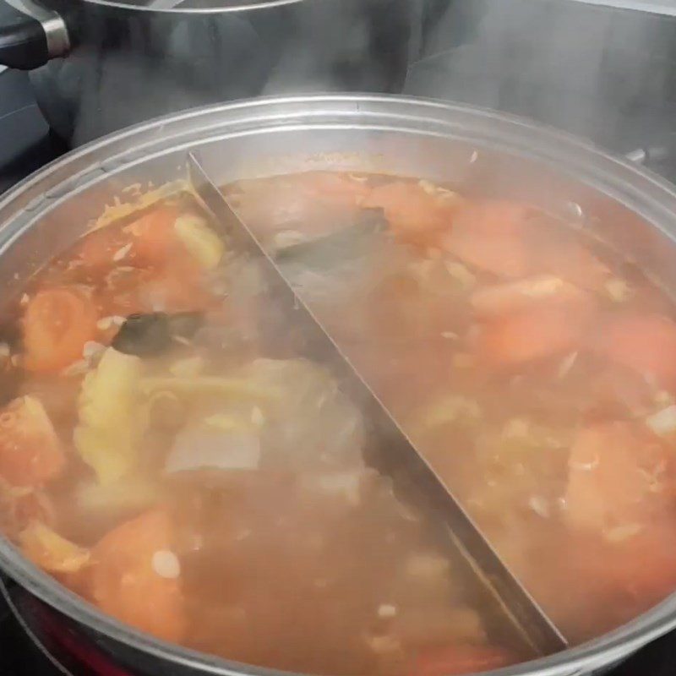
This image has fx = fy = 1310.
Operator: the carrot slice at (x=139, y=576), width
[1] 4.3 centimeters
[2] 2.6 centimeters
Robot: 1
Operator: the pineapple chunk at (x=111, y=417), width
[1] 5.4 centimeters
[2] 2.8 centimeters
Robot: 2
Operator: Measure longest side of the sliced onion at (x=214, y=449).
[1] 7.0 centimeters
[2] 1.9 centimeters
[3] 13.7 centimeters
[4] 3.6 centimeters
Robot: 4
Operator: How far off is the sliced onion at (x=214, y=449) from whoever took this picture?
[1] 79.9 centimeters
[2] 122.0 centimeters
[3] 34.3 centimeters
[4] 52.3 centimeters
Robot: 4
